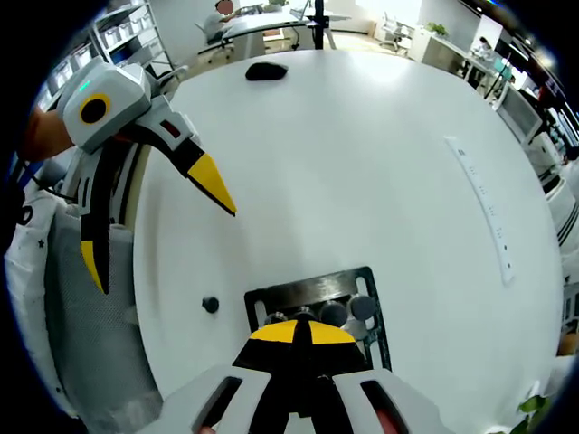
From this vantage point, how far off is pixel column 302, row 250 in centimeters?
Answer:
Around 20.5 cm.
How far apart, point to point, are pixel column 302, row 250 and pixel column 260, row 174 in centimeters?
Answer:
Around 11.2 cm.
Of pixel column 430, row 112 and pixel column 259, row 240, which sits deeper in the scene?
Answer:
Pixel column 430, row 112.
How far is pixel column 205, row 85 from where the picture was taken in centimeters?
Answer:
Around 33.8 cm.
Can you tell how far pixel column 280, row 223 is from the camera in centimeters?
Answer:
Around 21.5 cm.
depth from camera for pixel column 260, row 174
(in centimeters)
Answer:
Around 23.7 cm.
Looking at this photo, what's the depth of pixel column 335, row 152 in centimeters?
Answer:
Around 24.5 cm.
